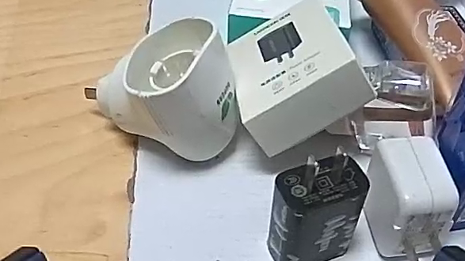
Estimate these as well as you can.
Supposing the image were spun a quarter turn twice, would the white cup-shaped plug lie to the right or left of the brown tube?
right

If the camera had to dodge the white charger at (x=411, y=203), which way should it dodge, left or right?
left

If the camera swivels sideways, in which direction, left or right, is the brown tube lost before it is ever centred?
left

Shove the white cup-shaped plug toward the white charger at (x=411, y=203): does it go left or right in this picture?
right

